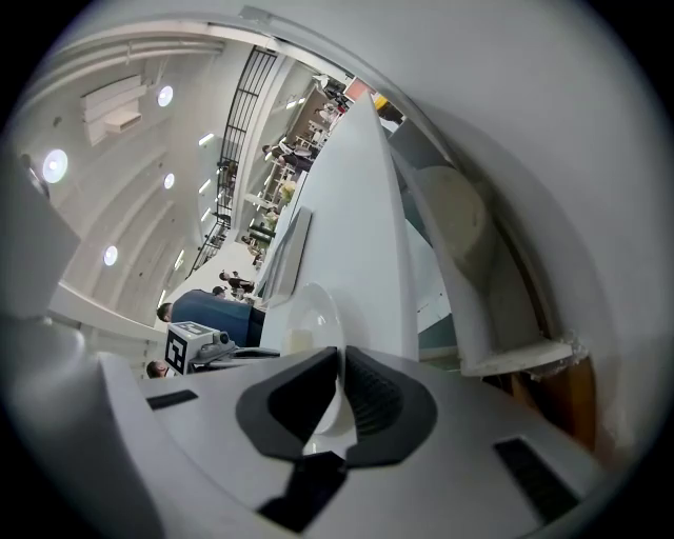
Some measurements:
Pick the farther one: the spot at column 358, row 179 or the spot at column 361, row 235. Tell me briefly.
My answer is the spot at column 358, row 179.
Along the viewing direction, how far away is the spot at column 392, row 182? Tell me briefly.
That's 15.2 centimeters.
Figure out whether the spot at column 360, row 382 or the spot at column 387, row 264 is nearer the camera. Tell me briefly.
The spot at column 360, row 382 is nearer the lens.
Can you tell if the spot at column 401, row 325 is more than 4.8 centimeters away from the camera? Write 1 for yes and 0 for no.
1
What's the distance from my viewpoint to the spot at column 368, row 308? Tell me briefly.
13.2 centimeters.
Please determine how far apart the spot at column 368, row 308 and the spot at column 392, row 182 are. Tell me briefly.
Just about 13.2 centimeters.
